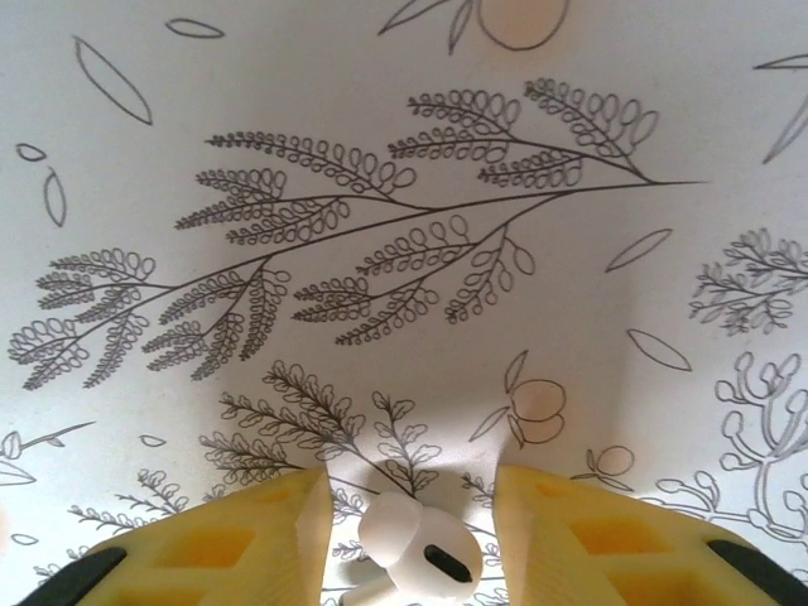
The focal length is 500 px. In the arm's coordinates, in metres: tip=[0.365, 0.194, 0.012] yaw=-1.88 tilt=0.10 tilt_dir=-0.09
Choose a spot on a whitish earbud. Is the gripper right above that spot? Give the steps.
Whitish earbud: pixel (417, 547)
Spot straight below the gripper: (413, 490)
Error right in the image ≈ 0.000 m
Error up in the image ≈ -0.003 m
Image right, in the arm's axes = (cos(yaw), sin(yaw)) = (cos(-1.88), sin(-1.88)) = (-0.304, -0.953)
Image up, in the arm's axes = (-sin(yaw), cos(yaw)) = (0.953, -0.304)
Move = error right × image right + error up × image up = 0.000 × (-0.304, -0.953) + (-0.003) × (0.953, -0.304) = (-0.003, 0.001) m
New position = tip + move = (0.365, 0.194) + (-0.003, 0.001) = (0.362, 0.195) m
Distance to move = √((-0.003)² + 0.001²) = 0.003 m
Lined up (within 0.02 m)? 0.003 < 0.02, so yes
